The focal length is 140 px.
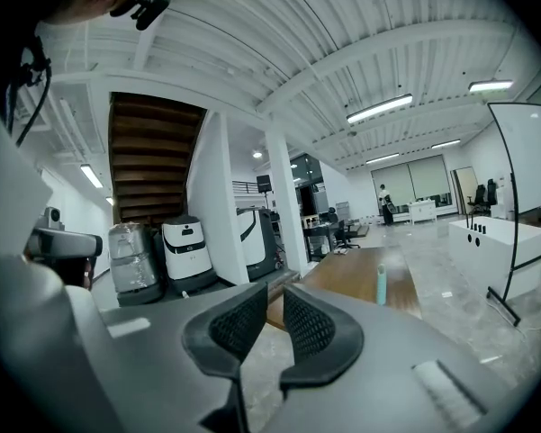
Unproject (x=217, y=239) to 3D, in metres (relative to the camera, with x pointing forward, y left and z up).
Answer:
(1.770, 0.720, -0.317)

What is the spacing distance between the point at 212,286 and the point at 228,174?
5.136ft

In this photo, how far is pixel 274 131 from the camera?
6.525 ft

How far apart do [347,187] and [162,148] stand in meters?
6.03

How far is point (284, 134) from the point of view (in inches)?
87.46

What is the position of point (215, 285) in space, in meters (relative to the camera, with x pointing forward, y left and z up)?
(1.797, 0.806, -1.010)

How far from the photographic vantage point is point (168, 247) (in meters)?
1.58

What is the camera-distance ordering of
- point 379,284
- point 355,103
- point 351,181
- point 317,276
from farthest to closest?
point 351,181, point 355,103, point 317,276, point 379,284

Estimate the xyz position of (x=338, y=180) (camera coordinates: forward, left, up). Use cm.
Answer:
(539.6, -297.1, 157.2)

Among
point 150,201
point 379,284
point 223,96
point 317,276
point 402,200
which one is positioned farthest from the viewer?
point 402,200

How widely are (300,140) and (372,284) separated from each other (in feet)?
9.34

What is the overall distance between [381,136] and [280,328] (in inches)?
180.02

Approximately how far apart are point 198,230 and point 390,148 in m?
5.58

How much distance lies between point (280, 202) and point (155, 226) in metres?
2.46

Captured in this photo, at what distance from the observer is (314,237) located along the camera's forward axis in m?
2.42

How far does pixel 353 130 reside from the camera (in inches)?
94.87

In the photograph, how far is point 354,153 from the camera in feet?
12.77

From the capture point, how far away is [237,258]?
58.02 inches

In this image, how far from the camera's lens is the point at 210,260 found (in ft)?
6.51

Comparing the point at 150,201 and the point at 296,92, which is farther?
the point at 150,201

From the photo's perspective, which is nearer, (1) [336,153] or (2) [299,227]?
(2) [299,227]

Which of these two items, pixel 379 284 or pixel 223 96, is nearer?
pixel 379 284

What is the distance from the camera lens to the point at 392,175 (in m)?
3.86
